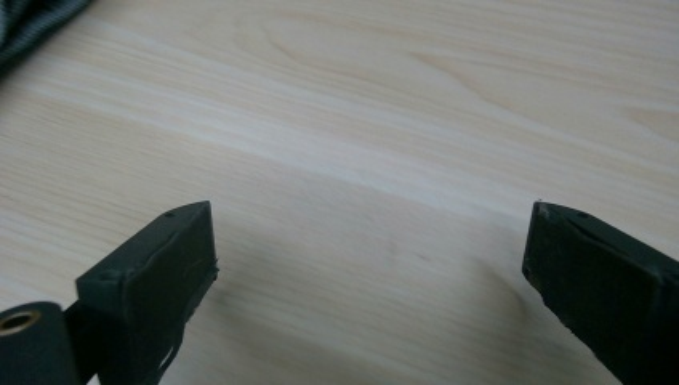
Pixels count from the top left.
Please compare pixel (168, 130) and pixel (409, 29) and say which is nearer to the camera.
1) pixel (409, 29) 2) pixel (168, 130)
Answer:
2) pixel (168, 130)
The cloth at (31, 24) is how far from the camera?
1) 106 mm 2) 149 mm
Answer:
2) 149 mm
Tell me how far into the scene pixel (674, 202) sits, measured from the camera.
1) 432 mm 2) 224 mm 3) 116 mm
Answer:
3) 116 mm
please estimate depth for pixel (578, 149)
1) 126 mm 2) 59 mm
Answer:
1) 126 mm
I need to know: is pixel (191, 182) nearer the camera than pixel (287, 320) is?
1) Yes 2) No
Answer:
2) No
depth from camera for pixel (23, 188)
1) 166 mm 2) 117 mm
Answer:
2) 117 mm
